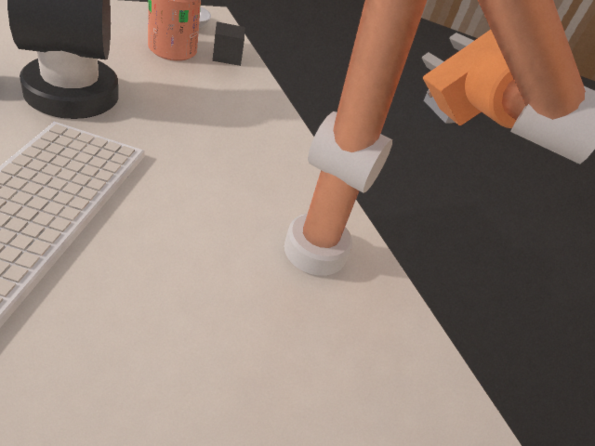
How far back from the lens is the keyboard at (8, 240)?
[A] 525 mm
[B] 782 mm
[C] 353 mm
[A]
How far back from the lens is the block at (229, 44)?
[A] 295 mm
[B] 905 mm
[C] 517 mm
[B]
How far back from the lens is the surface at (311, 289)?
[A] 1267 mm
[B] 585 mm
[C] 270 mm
[B]
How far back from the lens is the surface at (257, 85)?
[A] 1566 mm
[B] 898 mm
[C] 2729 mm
[B]
